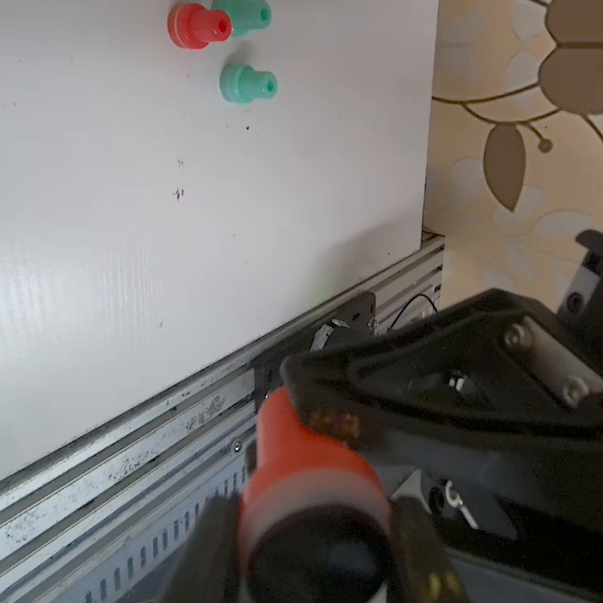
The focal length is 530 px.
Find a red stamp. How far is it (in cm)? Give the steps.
Pixel: (308, 472)
Edges: (242, 503), (390, 514)
Size in pixels = sqrt((390 - 242)^2 + (514 - 503)^2) = 148 px
Physical size ≈ 2.4 cm
Distance = focal length * physical size / size in pixels = 530 * 2.4 / 148 = 8.6 cm
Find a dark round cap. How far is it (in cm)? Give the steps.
Pixel: (317, 559)
Edges: (241, 502), (391, 515)
Size in pixels = sqrt((391 - 241)^2 + (515 - 502)^2) = 151 px
Physical size ≈ 2.4 cm
Distance = focal length * physical size / size in pixels = 530 * 2.4 / 151 = 8.4 cm
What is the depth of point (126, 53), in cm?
32.0
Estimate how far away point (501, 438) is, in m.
0.113
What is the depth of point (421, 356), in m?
0.136
